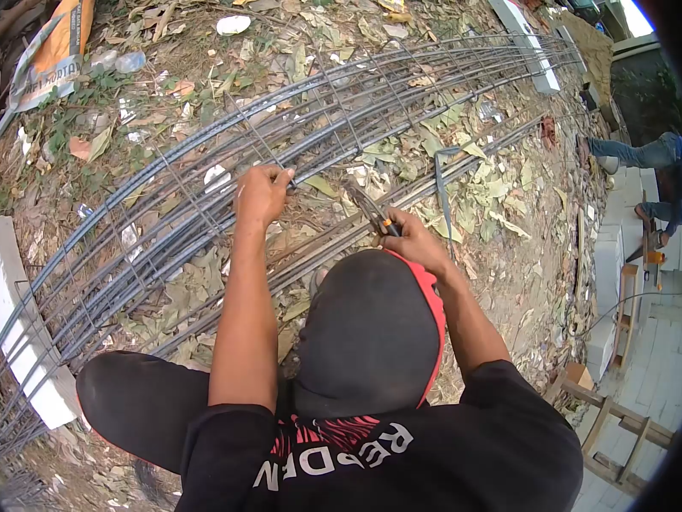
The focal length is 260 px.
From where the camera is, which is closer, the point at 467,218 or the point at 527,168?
the point at 467,218

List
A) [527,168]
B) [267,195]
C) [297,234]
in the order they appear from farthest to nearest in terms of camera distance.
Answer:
[527,168] > [297,234] > [267,195]

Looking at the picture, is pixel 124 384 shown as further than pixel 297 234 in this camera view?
No

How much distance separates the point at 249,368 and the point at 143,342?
0.40 metres

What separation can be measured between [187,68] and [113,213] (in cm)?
40.1

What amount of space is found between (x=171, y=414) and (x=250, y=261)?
21.5 centimetres

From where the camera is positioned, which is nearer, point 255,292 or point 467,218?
point 255,292

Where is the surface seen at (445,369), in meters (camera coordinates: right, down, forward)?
(0.321, 0.338, 0.700)

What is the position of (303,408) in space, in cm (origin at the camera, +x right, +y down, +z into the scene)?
(-4.1, 18.1, 27.1)

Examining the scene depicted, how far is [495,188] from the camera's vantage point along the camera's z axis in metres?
0.75

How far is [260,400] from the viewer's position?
0.26 m

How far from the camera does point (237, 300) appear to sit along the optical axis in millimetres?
305

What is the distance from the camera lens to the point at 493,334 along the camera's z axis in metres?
0.35

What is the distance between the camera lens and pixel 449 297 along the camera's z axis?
39.6 cm

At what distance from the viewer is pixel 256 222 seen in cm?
34.2

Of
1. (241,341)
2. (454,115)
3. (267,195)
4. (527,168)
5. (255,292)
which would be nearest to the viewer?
(241,341)

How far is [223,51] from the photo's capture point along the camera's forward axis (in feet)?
1.53

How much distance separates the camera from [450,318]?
0.40 m

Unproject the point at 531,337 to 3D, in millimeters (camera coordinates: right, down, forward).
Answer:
(873, 362, 916)

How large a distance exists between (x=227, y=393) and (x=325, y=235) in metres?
0.40

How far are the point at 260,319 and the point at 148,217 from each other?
39.1 centimetres

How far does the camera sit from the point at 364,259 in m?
0.21

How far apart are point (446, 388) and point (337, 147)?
0.76m
